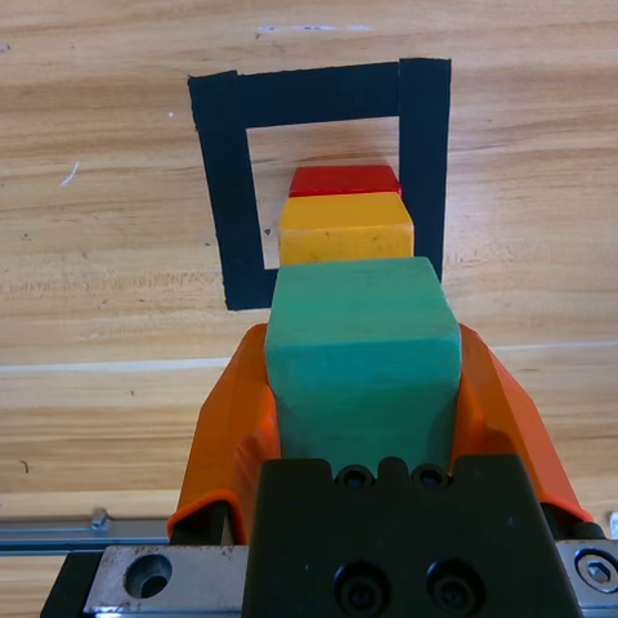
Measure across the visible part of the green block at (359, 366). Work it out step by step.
Physical size ≈ 4.4 cm
Opposite edges: (268, 372), (462, 361)
Apparent size = √((462 − 268)² + (372 − 361)²) = 194 px
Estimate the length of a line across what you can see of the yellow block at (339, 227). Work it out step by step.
Physical size ≈ 3.8 cm
Opposite edges: (279, 231), (413, 223)
Apparent size = √((413 − 279)² + (231 − 223)²) = 134 px
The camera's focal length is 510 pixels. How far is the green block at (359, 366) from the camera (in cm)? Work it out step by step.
Depth = focal length × physical size ÷ apparent size = 510 × 4.4 ÷ 194 = 11.6 cm
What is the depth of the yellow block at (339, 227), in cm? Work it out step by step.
Depth = focal length × physical size ÷ apparent size = 510 × 3.8 ÷ 134 = 14.5 cm
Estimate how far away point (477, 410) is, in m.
0.109
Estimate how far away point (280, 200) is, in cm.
22.0
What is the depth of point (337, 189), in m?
0.177
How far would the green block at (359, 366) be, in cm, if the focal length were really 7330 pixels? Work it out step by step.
Depth = focal length × physical size ÷ apparent size = 7330 × 4.4 ÷ 194 = 166.2 cm
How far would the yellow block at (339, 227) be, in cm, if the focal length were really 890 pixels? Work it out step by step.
Depth = focal length × physical size ÷ apparent size = 890 × 3.8 ÷ 134 = 25.2 cm
